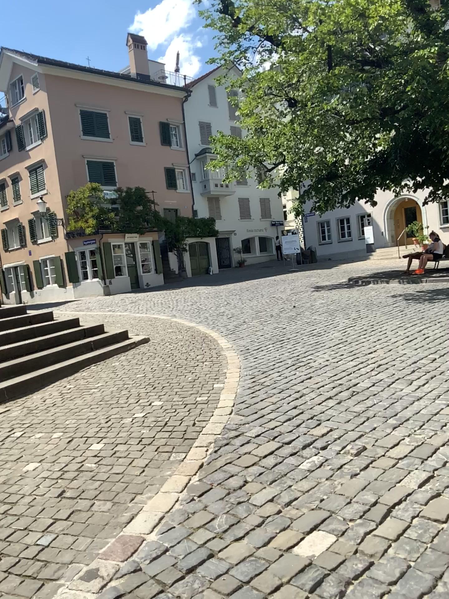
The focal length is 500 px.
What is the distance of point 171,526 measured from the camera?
100 inches

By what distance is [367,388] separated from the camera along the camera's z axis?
418 centimetres

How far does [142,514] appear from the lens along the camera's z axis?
106 inches

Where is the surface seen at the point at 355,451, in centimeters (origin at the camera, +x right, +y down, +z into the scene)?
(82, 97, 314)

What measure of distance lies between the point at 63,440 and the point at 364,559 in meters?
2.65

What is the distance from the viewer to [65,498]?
9.69 ft

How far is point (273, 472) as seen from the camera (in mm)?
3020

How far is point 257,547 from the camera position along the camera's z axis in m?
2.28

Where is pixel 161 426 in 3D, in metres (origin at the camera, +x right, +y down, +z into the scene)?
(-0.52, 1.04, 4.03)

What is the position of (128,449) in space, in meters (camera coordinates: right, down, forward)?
(-0.71, 1.11, 3.65)

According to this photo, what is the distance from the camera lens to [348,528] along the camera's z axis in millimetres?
2322

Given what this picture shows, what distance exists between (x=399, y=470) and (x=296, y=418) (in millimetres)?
1092

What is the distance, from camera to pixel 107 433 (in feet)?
13.3

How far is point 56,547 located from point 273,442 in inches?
61.2

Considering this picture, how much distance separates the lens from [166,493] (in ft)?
9.48
